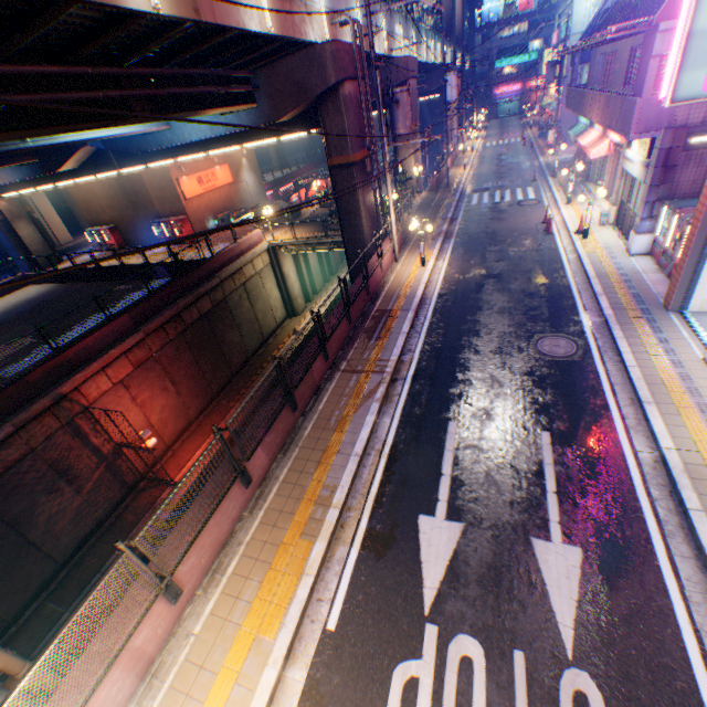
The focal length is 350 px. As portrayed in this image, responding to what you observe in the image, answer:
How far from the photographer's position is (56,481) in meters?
13.8

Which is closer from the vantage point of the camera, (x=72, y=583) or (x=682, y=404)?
(x=682, y=404)

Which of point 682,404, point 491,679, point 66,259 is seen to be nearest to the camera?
point 491,679

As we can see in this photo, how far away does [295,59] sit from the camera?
14.9 meters

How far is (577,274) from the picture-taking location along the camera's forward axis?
1433 cm

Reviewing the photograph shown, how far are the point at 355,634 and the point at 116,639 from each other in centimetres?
365

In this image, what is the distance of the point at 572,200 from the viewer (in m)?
21.5

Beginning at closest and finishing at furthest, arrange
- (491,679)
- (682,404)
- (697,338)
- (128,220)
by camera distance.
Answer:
1. (491,679)
2. (682,404)
3. (697,338)
4. (128,220)

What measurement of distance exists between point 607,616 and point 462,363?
22.1 feet

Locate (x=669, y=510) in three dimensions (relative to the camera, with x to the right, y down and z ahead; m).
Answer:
(5.82, 2.89, 6.50)

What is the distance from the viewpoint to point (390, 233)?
1930 centimetres

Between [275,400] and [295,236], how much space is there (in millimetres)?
18203

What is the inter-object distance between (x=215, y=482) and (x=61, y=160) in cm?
2600

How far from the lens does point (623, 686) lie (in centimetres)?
482

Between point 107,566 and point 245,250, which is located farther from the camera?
point 245,250

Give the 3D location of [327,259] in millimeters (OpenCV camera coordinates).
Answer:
(-2492, -9068, 33938)

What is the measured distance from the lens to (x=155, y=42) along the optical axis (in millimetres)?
9617

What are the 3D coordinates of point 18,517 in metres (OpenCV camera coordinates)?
(-12.05, 5.90, 12.70)

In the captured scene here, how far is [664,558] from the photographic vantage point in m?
5.93

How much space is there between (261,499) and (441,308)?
382 inches

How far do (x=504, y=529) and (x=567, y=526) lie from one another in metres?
1.13

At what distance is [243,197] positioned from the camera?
3534cm
